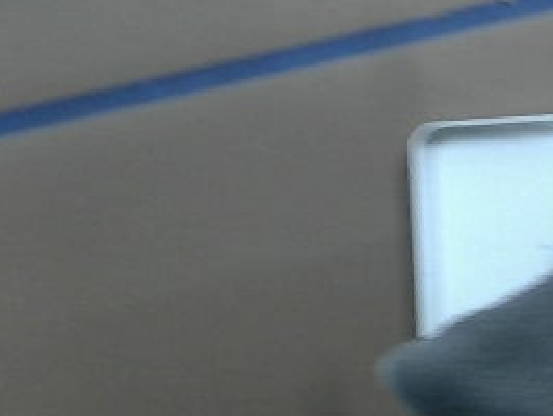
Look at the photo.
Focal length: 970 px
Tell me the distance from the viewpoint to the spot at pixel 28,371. 15.8 inches.
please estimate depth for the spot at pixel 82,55 15.6 inches.
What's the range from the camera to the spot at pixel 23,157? 15.7 inches.
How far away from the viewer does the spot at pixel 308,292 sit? 15.6 inches.
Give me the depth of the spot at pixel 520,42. 15.4 inches.
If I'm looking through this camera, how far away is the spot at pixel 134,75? 15.6 inches.
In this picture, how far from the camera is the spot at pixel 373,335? 15.6 inches.
